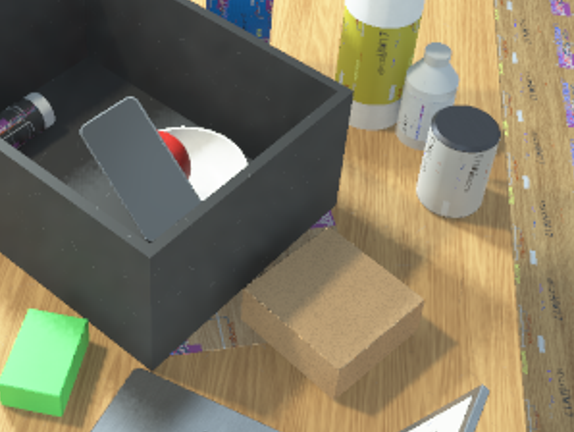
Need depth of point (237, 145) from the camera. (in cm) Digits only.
127.5

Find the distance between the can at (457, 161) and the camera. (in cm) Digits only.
117.0

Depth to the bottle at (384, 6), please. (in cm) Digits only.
119.1

